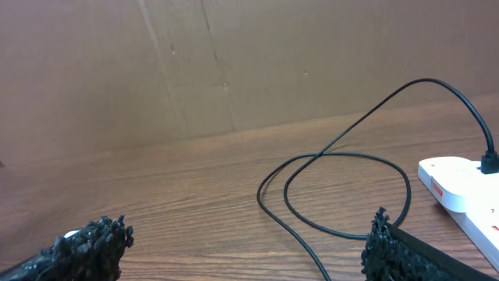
What's the approach-axis offset to the black plug from the fingertips? [centimeters]
14.9 cm
is the gripper right of the black plug
(yes/no)
no
